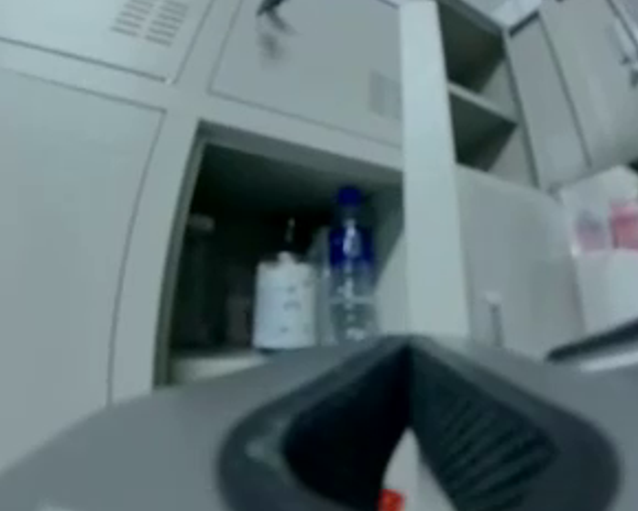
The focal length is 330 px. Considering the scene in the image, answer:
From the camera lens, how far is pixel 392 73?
14.92 inches

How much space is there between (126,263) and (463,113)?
1.914 feet

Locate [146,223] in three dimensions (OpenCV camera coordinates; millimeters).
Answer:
(-137, -20, 263)

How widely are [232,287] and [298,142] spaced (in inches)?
13.18

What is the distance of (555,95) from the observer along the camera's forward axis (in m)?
0.45

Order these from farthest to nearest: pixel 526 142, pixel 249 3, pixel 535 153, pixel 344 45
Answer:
pixel 526 142, pixel 535 153, pixel 344 45, pixel 249 3

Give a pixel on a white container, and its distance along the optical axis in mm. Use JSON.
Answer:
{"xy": [284, 302], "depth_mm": 378}

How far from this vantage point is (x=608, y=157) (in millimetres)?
369

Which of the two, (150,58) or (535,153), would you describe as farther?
(535,153)

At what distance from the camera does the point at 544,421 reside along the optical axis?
5.4cm

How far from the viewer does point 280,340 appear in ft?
1.22

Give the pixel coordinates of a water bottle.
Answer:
(344, 272)

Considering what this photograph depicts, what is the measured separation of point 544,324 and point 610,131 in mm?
325

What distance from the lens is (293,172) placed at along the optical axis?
411 mm

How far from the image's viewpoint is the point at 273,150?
327 mm

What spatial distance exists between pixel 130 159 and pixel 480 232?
382 mm

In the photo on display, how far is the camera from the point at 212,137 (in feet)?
1.01

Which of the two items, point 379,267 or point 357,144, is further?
point 379,267

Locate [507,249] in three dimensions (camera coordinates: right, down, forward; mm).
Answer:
(247, 1, 398)
